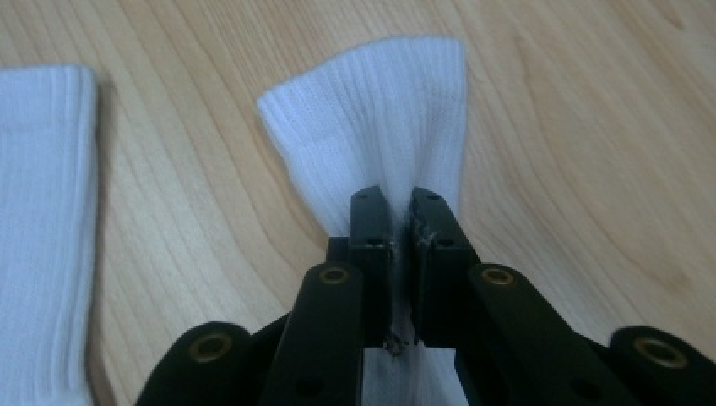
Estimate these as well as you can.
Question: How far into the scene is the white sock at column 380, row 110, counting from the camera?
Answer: 10 cm

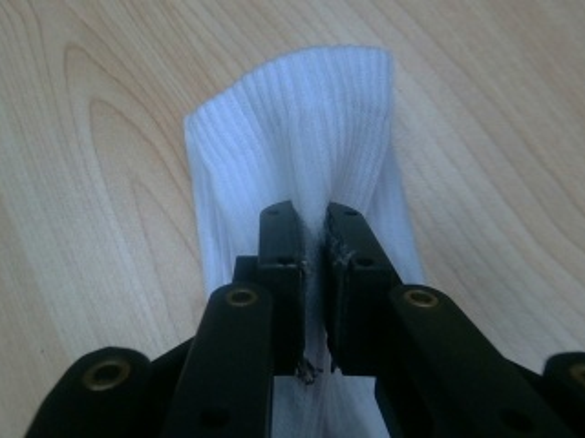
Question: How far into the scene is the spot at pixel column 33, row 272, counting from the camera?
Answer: 13 cm

